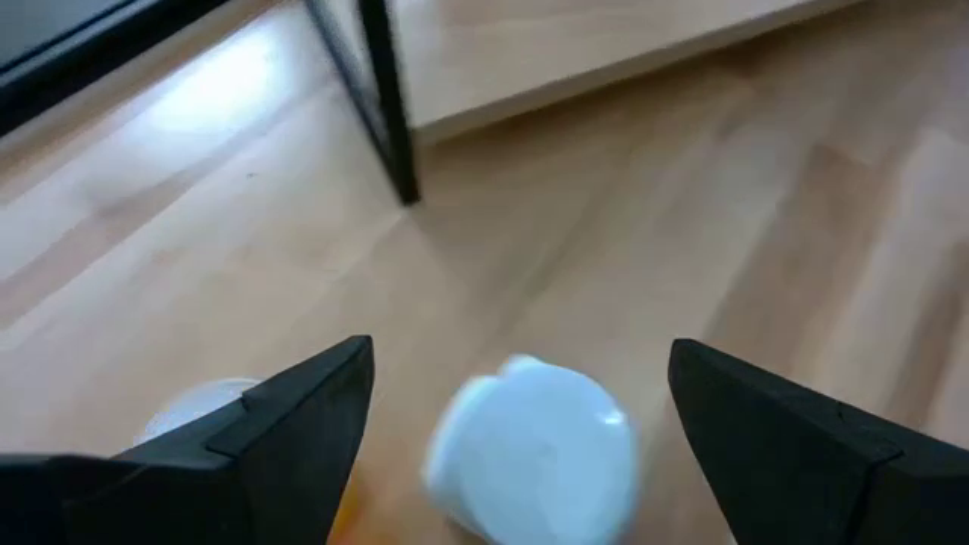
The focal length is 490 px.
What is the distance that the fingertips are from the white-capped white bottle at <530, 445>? The white-capped white bottle at <530, 445> is 1.8cm away.
